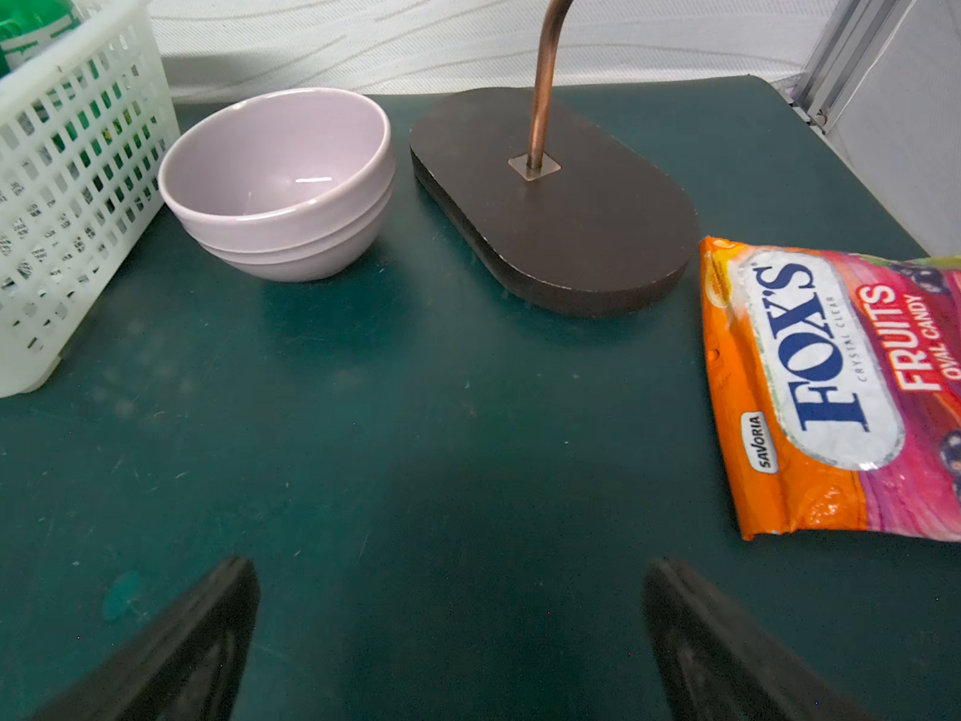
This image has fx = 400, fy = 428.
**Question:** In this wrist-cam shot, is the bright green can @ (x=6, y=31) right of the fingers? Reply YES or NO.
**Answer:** NO

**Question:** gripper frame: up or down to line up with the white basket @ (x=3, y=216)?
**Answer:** You'd move up.

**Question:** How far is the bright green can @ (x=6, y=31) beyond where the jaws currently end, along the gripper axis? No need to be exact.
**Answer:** Approx. 24 cm.

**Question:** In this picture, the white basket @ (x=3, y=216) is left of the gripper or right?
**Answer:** Should be left.

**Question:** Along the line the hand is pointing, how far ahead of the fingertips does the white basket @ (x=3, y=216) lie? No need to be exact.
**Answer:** I'd say 12 cm.

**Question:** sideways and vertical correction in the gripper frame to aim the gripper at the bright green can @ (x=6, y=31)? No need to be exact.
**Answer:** It's 27 cm left and 14 cm up.

